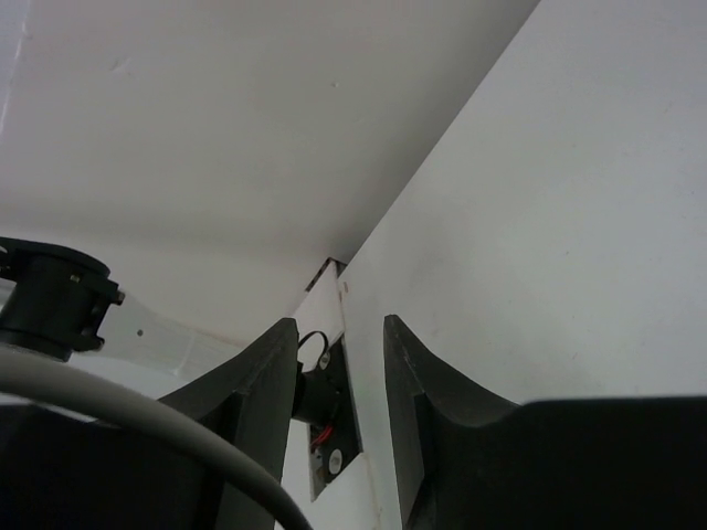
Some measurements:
Which is nearer in depth, the spot at pixel (566, 340) or the spot at pixel (266, 147)?
It looks like the spot at pixel (566, 340) is nearer.
Find the distance between the spot at pixel (621, 335) and the camera. Answer in millimetres.
307 millimetres, roughly.
In three-dimensional space, how far apart are the spot at pixel (603, 112) and the spot at pixel (266, 147) (millimetres)?
484 millimetres
Estimate depth: the spot at pixel (603, 112). Answer in millimetres.
400 millimetres.
How far away does the spot at pixel (186, 23) sit from the point where this was shot (millimetres)?
It's about 589 millimetres away.
Looking at this photo, what's the depth of the spot at pixel (29, 57) (millimetres)?
Estimated at 575 millimetres.
Guess how far the spot at pixel (53, 263) is from the lens. Answer in millimetres.
Roughly 378 millimetres.
How much is the distance from the spot at pixel (186, 23) to the spot at pixel (621, 335) (millimetres)?
The distance is about 633 millimetres.
